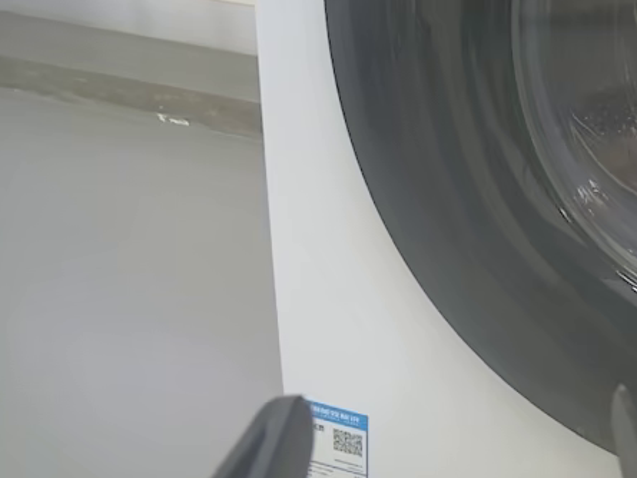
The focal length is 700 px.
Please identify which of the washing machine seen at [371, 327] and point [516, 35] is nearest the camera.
Point [516, 35]
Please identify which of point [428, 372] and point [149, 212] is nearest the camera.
Point [428, 372]
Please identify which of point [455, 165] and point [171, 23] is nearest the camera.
Point [455, 165]
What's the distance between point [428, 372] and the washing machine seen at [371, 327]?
5.5 centimeters
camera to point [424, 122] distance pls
40.0 centimeters
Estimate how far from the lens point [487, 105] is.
39.7 centimeters
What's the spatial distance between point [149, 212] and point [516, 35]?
85.4 centimeters
